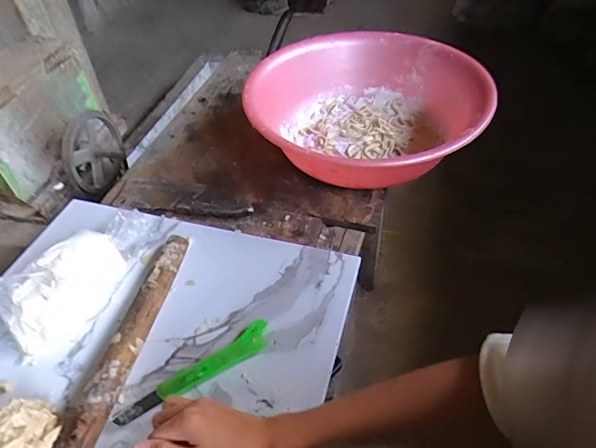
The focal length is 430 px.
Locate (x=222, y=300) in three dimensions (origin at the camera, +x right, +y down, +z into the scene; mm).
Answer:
(-103, 104, 580)

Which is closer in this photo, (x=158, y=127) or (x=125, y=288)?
(x=125, y=288)

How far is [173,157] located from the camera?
80.6 cm

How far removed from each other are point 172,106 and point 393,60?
5.250 ft

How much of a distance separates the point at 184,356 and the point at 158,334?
1.98 inches

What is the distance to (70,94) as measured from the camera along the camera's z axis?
1.064 meters

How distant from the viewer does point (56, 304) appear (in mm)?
532

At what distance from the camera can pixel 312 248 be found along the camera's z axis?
62.1cm

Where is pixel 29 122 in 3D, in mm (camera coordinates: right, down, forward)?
(-606, -228, 959)

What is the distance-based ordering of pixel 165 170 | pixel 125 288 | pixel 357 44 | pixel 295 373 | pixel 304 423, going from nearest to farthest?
pixel 304 423 < pixel 295 373 < pixel 125 288 < pixel 165 170 < pixel 357 44

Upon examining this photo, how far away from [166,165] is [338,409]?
1.868 feet

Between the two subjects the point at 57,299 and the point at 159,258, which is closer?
the point at 57,299

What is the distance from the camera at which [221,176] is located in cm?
76.9

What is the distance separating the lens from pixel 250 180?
764 mm

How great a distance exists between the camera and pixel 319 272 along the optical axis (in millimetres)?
593

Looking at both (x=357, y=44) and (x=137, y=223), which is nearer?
(x=137, y=223)

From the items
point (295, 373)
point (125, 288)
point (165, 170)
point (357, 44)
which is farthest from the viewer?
point (357, 44)

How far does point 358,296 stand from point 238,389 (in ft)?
3.572

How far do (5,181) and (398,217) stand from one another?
4.357 ft

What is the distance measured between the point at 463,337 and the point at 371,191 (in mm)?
980

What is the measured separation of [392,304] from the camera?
1.503 metres

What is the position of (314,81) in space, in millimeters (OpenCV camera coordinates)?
(34, -288, 864)

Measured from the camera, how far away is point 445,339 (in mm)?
1439
